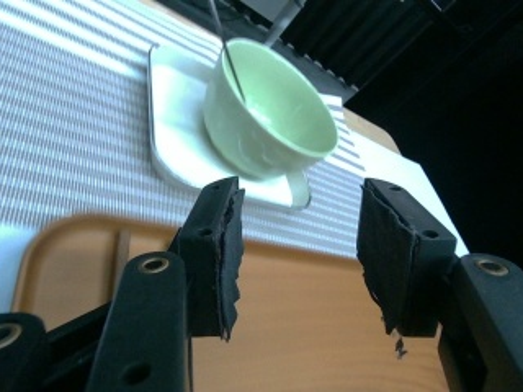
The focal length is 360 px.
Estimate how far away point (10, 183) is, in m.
0.18
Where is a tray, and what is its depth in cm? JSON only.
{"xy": [190, 165], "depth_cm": 27.0}
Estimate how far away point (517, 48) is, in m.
1.24
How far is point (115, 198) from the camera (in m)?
0.22
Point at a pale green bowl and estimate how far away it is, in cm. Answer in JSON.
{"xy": [273, 134], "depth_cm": 24.1}
